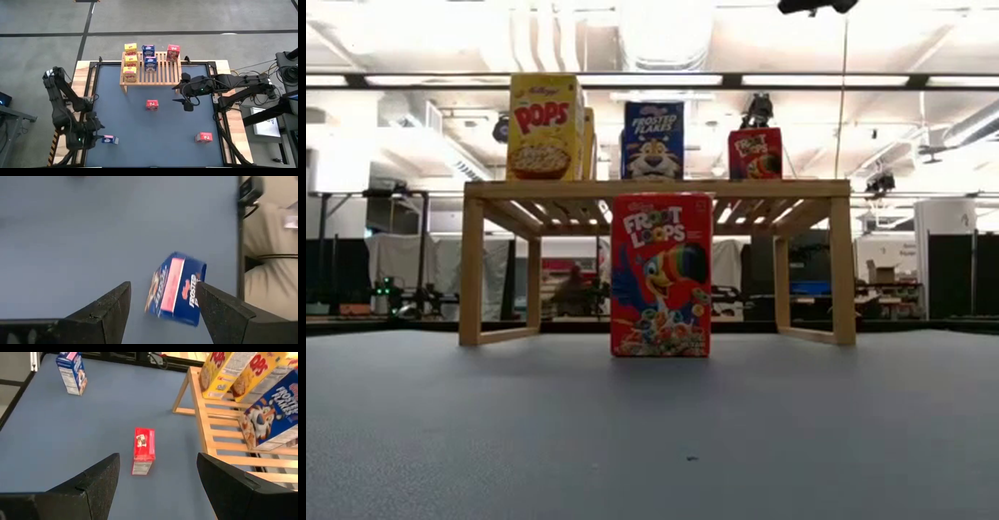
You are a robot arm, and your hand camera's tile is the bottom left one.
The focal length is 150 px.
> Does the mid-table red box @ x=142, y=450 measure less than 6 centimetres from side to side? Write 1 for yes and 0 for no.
1
